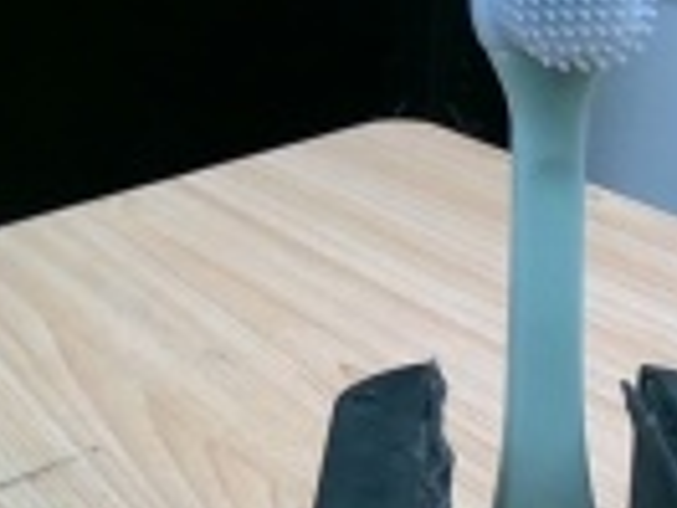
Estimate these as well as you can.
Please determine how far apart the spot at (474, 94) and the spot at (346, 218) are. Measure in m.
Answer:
~1.18 meters
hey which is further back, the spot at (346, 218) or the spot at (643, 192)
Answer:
The spot at (643, 192)
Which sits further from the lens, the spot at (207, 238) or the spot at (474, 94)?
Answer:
The spot at (474, 94)
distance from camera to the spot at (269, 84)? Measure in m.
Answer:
~1.74 meters
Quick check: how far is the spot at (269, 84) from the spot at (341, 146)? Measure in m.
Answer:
~1.22 meters
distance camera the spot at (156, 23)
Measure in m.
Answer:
~1.58 meters
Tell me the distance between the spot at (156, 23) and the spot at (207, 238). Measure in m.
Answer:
~1.20 meters
